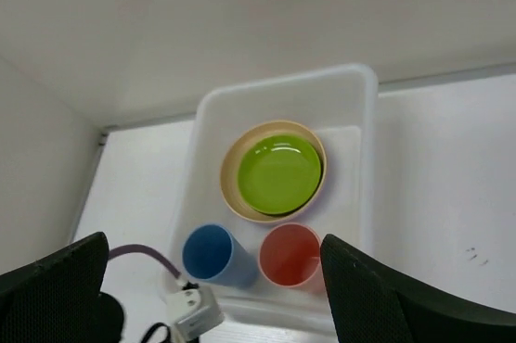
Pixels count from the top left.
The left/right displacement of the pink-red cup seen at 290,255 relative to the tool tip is 9.2cm to the right.
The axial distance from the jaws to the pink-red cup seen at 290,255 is 18.0cm.
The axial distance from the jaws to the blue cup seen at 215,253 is 22.0cm.
